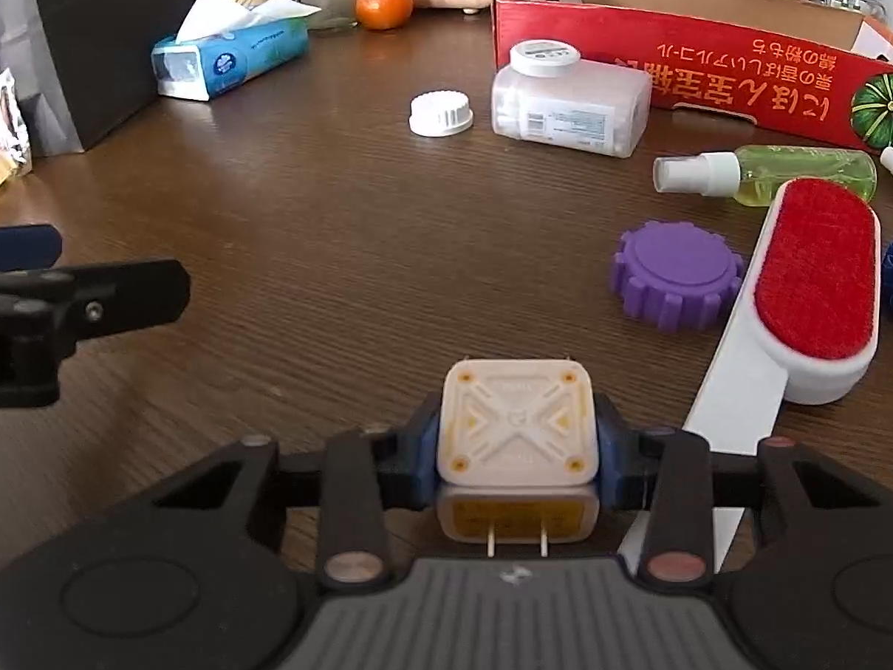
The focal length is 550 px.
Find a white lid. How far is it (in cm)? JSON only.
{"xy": [444, 111], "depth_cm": 32.8}
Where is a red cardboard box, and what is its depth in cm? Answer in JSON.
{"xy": [801, 68], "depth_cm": 31.1}
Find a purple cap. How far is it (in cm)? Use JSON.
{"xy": [673, 274], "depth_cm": 20.2}
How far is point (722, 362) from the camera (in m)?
0.163
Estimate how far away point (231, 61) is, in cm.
42.0
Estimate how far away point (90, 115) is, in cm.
36.3
